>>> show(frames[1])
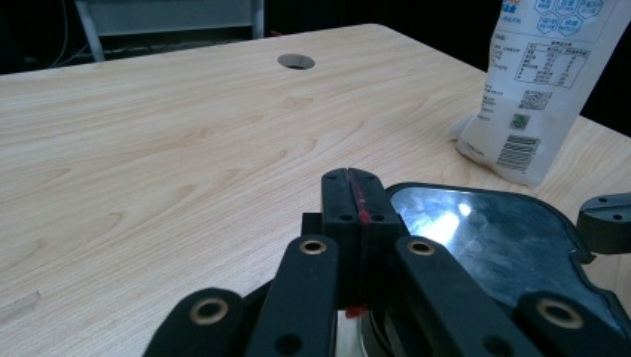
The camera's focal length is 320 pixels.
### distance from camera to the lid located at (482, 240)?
4.0 inches

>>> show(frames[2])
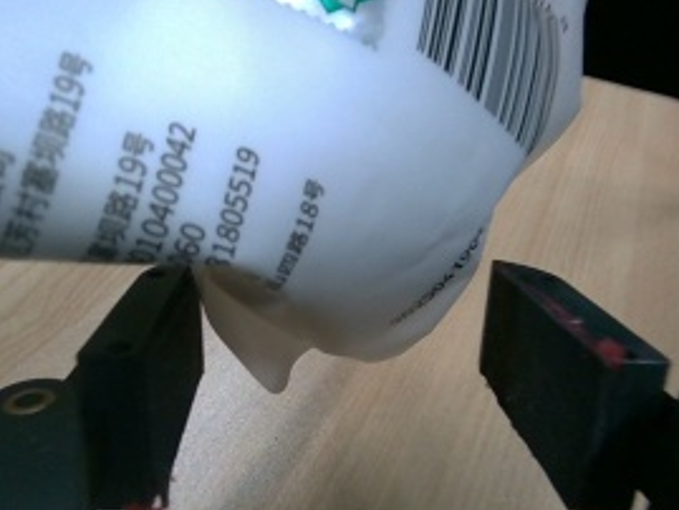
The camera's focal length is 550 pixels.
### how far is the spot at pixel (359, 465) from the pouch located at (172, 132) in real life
4.6 inches

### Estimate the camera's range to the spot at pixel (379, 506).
5.2 inches

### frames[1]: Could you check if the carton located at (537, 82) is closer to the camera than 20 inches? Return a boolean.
True

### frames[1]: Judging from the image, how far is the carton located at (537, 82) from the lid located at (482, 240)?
7.9 inches

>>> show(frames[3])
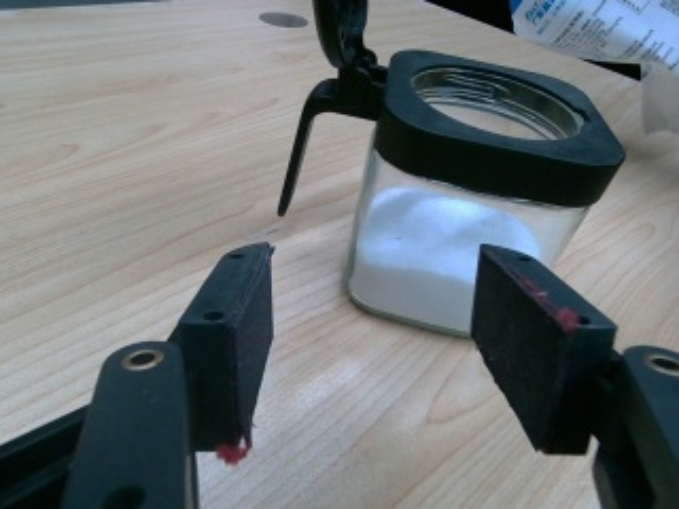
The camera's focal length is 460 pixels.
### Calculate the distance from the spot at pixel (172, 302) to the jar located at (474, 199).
4.5 inches

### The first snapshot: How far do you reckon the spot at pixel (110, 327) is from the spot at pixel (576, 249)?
7.9 inches

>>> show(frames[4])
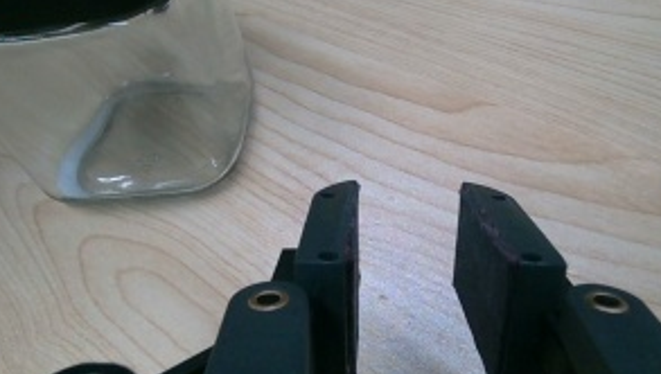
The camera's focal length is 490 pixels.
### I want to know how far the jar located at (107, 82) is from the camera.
5.6 inches

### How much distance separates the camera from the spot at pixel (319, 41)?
9.0 inches

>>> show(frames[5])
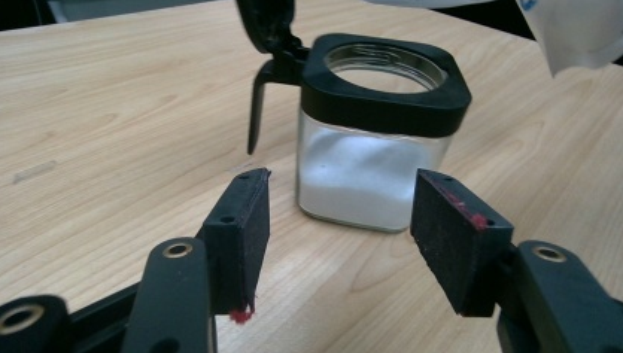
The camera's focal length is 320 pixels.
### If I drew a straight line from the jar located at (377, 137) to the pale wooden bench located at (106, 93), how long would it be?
9.8 inches

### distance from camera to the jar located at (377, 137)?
5.5 inches

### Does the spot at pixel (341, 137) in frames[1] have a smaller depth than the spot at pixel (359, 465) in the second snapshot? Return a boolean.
False

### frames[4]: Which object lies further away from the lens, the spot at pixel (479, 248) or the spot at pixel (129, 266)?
The spot at pixel (129, 266)

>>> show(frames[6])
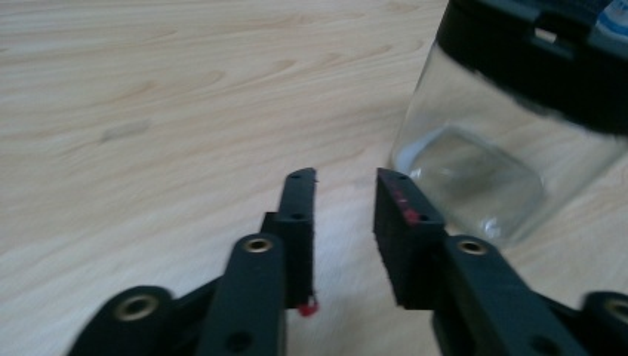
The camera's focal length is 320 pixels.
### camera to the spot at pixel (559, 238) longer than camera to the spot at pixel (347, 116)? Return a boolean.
False

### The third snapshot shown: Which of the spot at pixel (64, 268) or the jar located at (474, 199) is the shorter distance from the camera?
The jar located at (474, 199)

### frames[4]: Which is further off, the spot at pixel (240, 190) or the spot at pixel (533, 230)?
The spot at pixel (240, 190)

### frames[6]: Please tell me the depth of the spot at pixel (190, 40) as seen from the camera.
9.0 inches

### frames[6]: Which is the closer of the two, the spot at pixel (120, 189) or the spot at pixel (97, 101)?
The spot at pixel (120, 189)

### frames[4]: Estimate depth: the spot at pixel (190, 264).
6.0 inches

